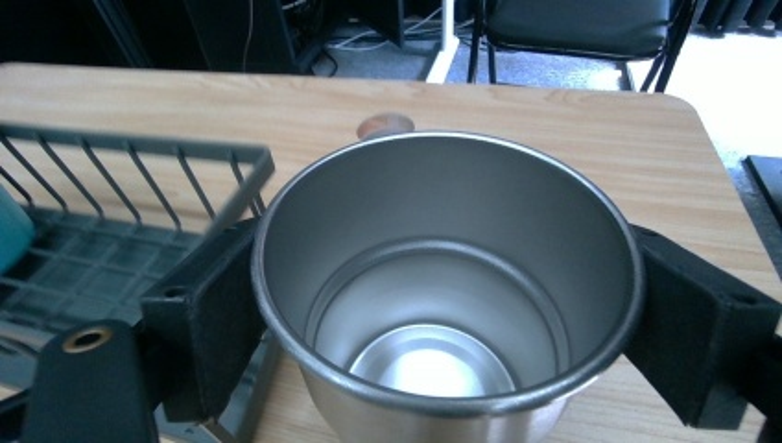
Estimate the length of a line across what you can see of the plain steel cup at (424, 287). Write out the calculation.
Physical span ≈ 6.9 cm
Opposite edges: (255, 287), (642, 287)
Span in the image = 642 − 255 = 387 px
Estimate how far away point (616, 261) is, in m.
0.081
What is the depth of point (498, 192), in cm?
11.0
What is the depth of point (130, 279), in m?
0.213
